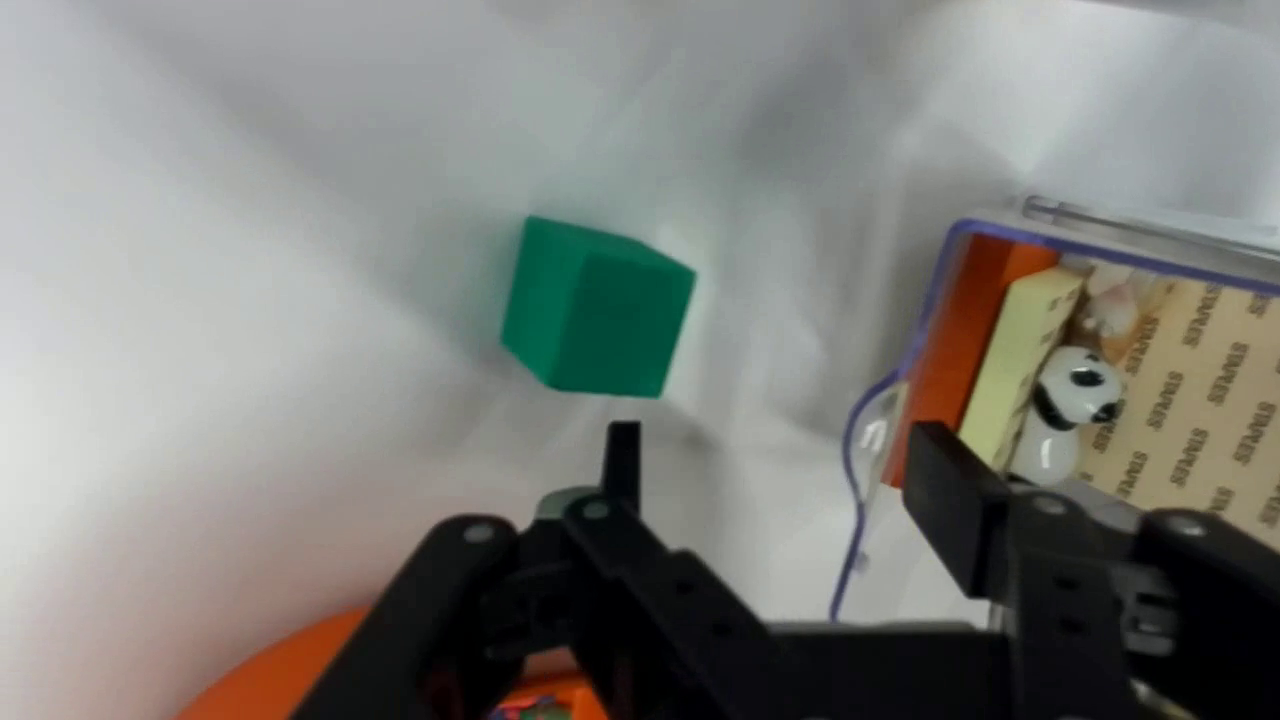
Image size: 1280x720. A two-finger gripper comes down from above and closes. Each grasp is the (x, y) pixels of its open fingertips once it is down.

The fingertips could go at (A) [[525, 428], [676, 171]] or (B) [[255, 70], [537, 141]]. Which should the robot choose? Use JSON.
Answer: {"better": "A", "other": "misses"}

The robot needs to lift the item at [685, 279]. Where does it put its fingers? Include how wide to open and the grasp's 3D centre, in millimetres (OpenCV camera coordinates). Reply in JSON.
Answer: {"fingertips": [[407, 290], [700, 337]], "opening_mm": 75, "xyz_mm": [-16, -11, 166]}

